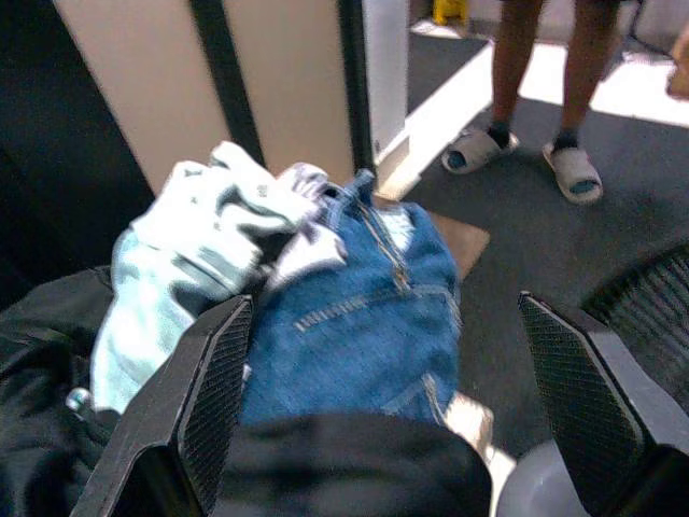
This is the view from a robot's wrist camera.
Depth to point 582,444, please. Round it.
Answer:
0.08 meters
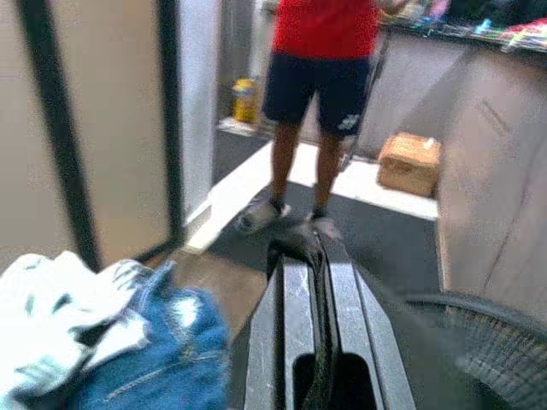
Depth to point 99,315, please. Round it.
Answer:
0.26 meters
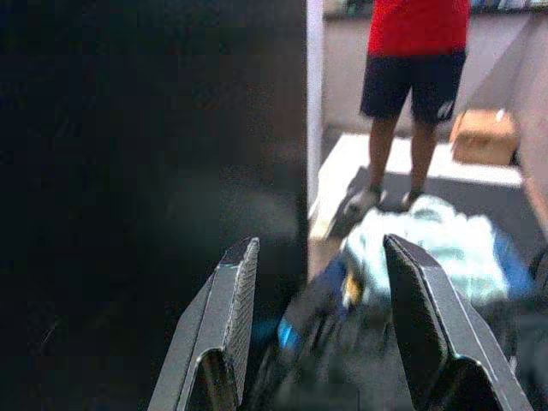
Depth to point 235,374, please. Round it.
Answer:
0.07 meters
